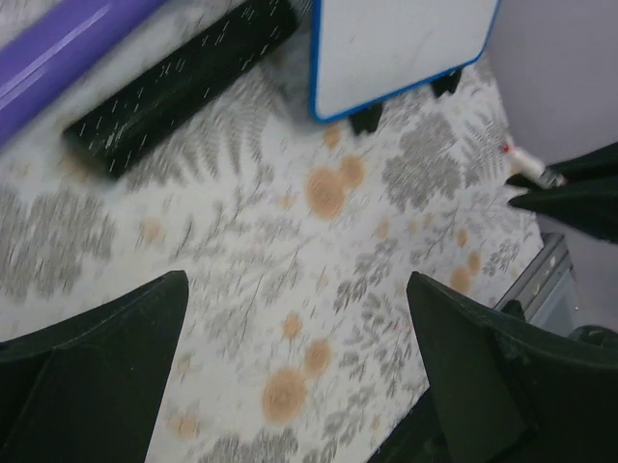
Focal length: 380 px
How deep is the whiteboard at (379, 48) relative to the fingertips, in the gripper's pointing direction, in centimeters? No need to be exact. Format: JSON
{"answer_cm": 24}
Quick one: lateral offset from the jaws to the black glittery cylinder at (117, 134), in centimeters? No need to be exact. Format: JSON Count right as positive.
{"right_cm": -10}
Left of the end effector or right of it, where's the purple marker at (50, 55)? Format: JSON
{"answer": "left"}
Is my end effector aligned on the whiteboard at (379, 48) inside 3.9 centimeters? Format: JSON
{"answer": false}
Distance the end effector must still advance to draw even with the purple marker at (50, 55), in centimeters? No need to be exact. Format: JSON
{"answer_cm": 12}
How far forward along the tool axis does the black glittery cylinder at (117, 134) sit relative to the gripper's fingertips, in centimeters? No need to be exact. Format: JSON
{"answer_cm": 9}
